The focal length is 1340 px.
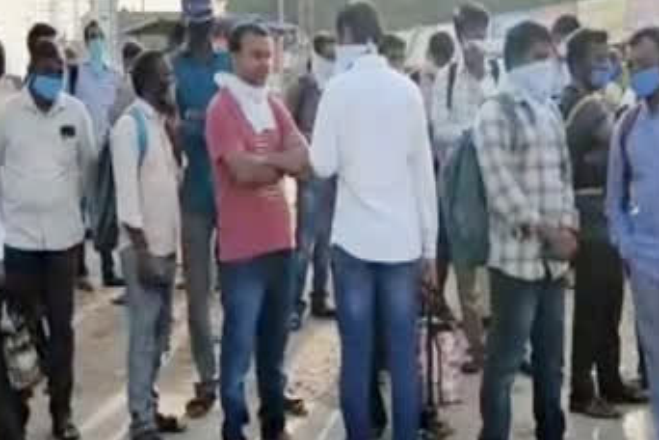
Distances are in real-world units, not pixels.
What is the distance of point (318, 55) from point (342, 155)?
4.97 meters

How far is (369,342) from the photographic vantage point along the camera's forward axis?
5.71 m

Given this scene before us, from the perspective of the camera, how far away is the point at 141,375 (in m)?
6.28

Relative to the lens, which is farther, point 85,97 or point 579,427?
point 85,97

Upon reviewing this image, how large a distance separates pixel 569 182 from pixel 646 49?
25.4 inches

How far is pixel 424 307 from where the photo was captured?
635 centimetres

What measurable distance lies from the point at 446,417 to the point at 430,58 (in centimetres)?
390

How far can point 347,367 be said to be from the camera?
18.7ft

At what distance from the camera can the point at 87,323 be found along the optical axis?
9.40m

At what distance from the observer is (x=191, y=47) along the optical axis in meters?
6.76

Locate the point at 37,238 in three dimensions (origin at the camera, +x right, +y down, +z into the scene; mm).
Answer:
(-1370, 87, 6203)

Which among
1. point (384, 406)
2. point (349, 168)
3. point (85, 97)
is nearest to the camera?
point (349, 168)

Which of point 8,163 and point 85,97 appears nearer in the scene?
point 8,163

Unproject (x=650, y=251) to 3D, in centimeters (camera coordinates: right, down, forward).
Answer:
(135, 13, 586)

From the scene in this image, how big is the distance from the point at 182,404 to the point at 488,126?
2521mm

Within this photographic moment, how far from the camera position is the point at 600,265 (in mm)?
6968

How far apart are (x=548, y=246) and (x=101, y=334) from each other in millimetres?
4184

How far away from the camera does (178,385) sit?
7703 millimetres

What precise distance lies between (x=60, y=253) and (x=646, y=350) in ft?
8.80

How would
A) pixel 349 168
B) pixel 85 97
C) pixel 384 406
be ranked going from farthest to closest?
pixel 85 97
pixel 384 406
pixel 349 168

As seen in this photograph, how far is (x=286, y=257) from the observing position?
605 centimetres

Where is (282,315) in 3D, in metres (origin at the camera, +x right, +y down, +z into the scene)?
(-0.22, 0.44, 6.14)
